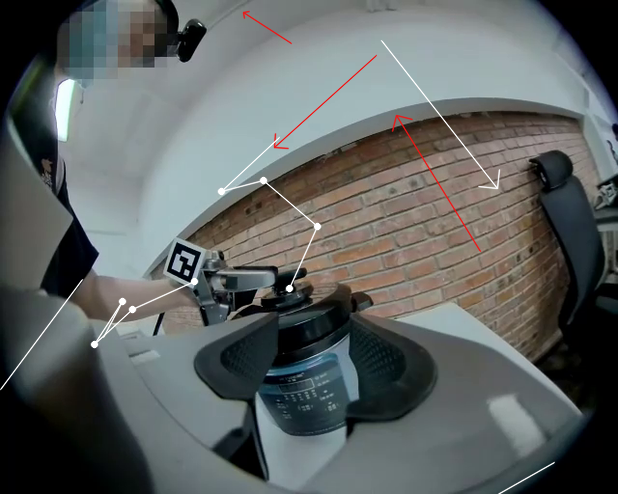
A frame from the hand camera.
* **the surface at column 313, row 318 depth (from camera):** 169 mm
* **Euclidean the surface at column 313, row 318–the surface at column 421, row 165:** 623 mm
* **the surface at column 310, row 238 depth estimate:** 584 mm
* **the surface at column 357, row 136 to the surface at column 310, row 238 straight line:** 432 mm
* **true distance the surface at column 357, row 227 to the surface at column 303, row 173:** 327 mm
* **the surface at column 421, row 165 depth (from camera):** 429 mm
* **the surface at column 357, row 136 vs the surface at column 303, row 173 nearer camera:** the surface at column 357, row 136
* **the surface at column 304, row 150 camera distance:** 472 mm
